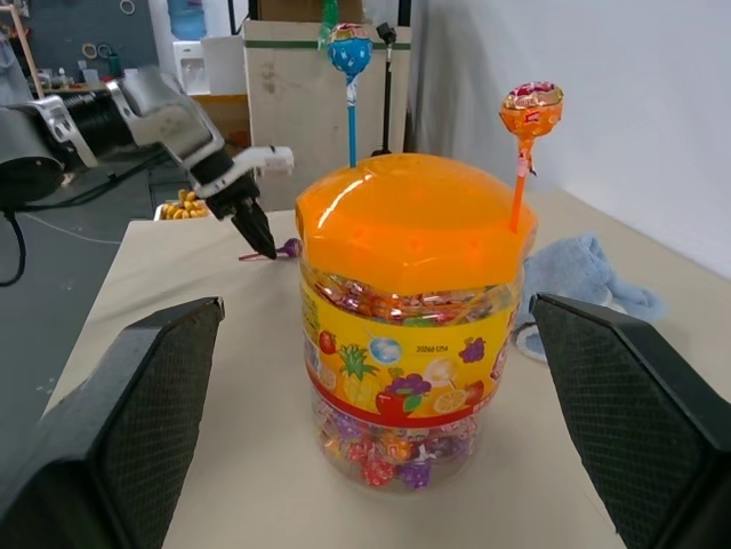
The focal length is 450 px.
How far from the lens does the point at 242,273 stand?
56.4cm

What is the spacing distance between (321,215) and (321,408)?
13.8cm

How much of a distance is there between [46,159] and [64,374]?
186mm

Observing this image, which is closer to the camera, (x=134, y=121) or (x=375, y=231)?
(x=375, y=231)

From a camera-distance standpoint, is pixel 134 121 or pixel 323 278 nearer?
pixel 323 278

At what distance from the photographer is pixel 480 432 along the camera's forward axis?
35.3cm

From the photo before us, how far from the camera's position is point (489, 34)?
3.393 ft

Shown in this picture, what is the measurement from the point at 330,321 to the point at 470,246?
0.292 ft

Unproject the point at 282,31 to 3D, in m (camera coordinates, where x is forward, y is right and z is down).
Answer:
(1.020, -0.170, -0.549)

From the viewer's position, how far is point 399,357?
0.246 m

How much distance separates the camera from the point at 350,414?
28.0cm

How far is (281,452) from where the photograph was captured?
342 millimetres

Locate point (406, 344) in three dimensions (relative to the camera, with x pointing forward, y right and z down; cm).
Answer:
(24.2, 2.6, 3.8)

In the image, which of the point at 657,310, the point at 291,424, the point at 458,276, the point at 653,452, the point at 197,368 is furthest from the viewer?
the point at 657,310

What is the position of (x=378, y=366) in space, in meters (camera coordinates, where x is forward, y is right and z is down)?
(0.252, 0.012, 0.052)

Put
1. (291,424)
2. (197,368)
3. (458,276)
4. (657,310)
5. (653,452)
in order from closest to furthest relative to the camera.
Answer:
(653,452) → (197,368) → (458,276) → (291,424) → (657,310)

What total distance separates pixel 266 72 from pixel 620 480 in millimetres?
1121

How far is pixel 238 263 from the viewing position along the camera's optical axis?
1.924 feet

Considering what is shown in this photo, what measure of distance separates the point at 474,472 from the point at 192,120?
38.4cm

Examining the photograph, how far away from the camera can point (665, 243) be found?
657 millimetres

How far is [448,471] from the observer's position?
0.314 metres

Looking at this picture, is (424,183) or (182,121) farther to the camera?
(182,121)

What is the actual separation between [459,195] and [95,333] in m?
0.398
